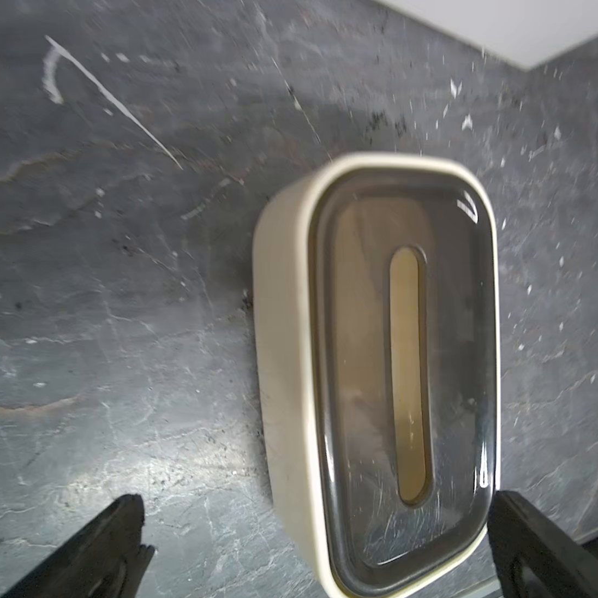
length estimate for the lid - 18.9 centimetres
